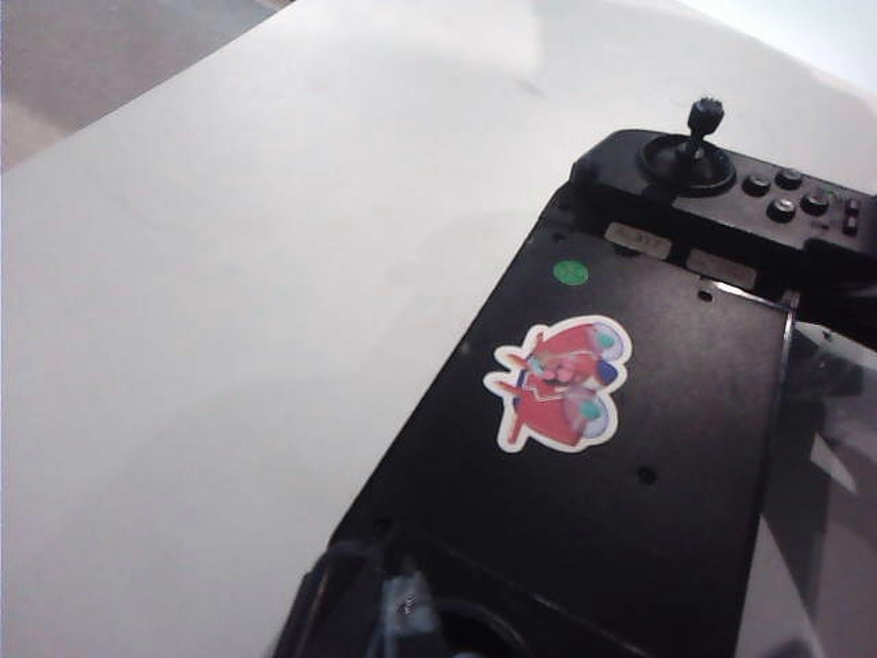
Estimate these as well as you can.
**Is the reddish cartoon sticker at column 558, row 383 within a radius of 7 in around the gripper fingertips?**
yes

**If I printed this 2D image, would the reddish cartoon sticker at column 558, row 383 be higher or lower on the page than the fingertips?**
higher

